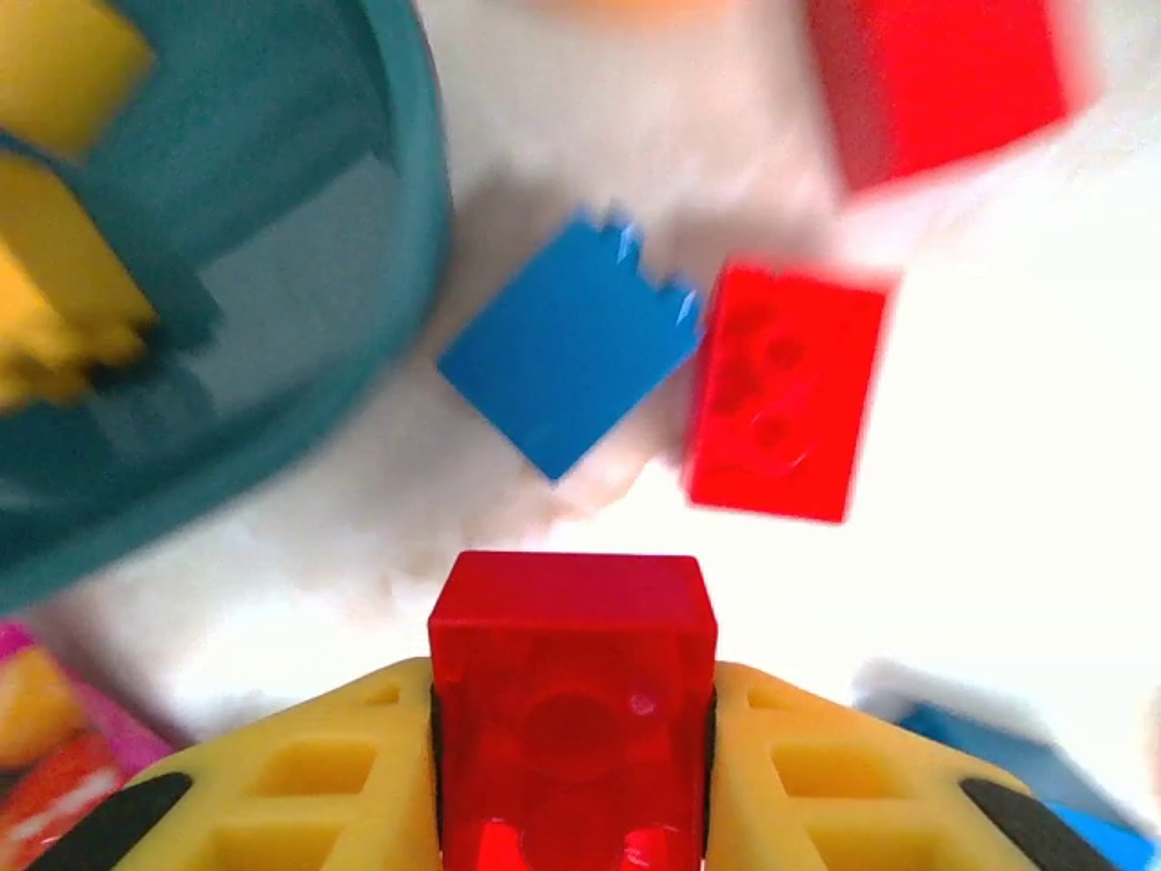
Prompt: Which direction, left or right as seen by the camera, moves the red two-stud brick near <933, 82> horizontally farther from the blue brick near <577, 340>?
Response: Right

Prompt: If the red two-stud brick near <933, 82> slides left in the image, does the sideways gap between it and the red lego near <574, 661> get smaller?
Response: Yes

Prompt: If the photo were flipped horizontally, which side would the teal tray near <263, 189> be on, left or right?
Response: Right

